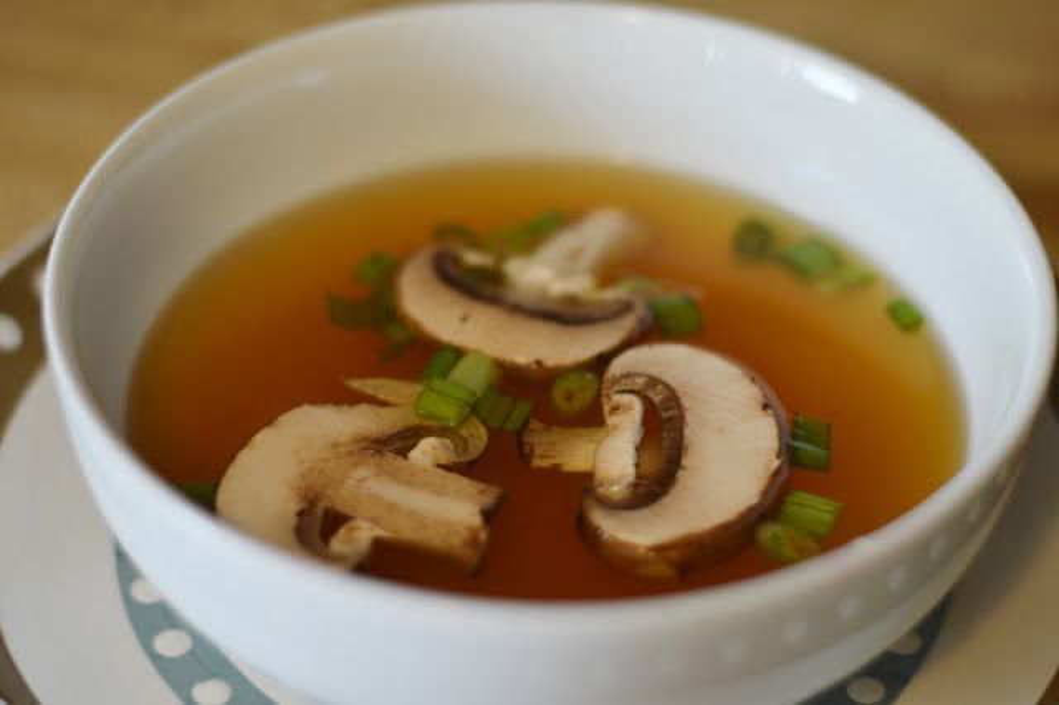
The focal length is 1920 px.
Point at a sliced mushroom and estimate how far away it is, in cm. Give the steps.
Position in the image: (359, 484)
Endpoints: (224, 477), (502, 493)
Span in pixels = sqrt((502 - 224)**2 + (493 - 477)**2) = 278 px
Real span ~ 3.7 cm
Distance = focal length * real span / span in pixels = 1920 * 3.7 / 278 = 25.6 cm
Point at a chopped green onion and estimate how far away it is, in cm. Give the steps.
Position in the image: (457, 389)
Endpoints: (424, 417), (492, 359)
Span in pixels = sqrt((492 - 424)**2 + (417 - 359)**2) = 89 px
Real span ~ 1.3 cm
Distance = focal length * real span / span in pixels = 1920 * 1.3 / 89 = 28.0 cm
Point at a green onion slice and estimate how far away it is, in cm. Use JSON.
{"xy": [785, 541], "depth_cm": 25.6}
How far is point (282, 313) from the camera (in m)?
0.311
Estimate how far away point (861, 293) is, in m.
0.318
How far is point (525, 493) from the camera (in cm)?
27.0
